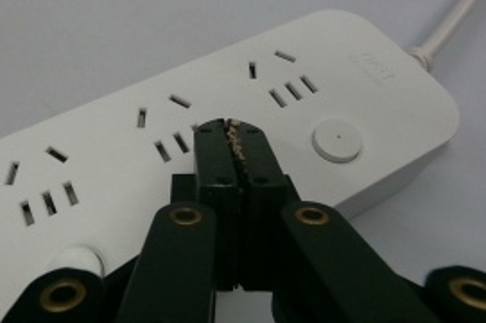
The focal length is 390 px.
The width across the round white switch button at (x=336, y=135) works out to 1.4 centimetres.
